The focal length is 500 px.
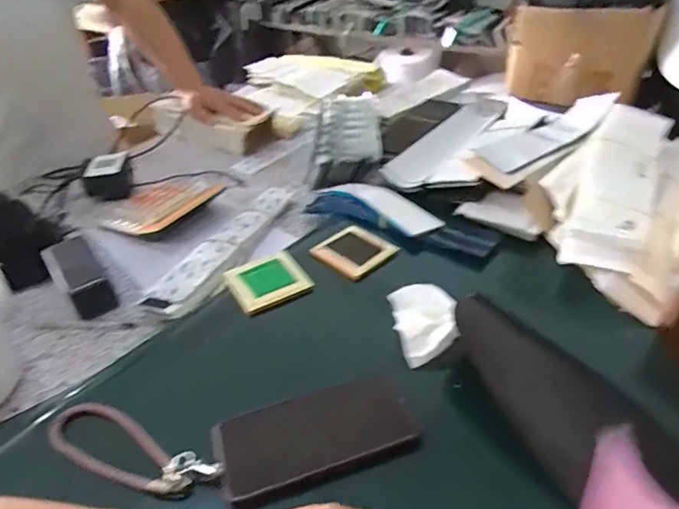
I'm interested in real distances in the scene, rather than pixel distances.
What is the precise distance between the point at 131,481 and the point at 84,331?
0.836 ft

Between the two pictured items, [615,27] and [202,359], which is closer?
[202,359]

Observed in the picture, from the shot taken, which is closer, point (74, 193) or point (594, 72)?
point (74, 193)

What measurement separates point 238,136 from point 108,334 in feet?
1.525

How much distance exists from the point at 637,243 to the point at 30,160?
1104mm

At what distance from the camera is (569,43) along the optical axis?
128.4cm

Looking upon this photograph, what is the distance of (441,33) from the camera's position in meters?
1.850

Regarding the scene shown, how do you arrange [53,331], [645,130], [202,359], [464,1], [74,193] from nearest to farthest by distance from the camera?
[202,359]
[53,331]
[645,130]
[74,193]
[464,1]

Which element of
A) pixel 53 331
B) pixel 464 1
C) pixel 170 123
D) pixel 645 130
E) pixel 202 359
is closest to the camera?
pixel 202 359

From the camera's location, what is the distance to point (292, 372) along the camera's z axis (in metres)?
0.555

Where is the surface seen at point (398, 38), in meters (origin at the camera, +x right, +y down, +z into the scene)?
(0.236, -0.865, 1.986)

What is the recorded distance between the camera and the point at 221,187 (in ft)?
2.555

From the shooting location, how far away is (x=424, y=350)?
0.487m

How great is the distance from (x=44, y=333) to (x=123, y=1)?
0.599 m

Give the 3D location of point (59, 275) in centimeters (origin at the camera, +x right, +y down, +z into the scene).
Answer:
(-36.7, 2.7, 66.5)

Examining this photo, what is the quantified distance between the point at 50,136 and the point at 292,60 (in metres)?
0.553

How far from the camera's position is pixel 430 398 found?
49.5 centimetres

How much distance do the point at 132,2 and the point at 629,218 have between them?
881mm

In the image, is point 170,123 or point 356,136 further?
point 170,123

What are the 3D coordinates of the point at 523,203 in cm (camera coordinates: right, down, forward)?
(23.6, -6.5, 63.2)

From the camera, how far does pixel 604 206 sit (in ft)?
1.886

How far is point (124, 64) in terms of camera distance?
231.4cm

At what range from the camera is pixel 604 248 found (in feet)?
1.776
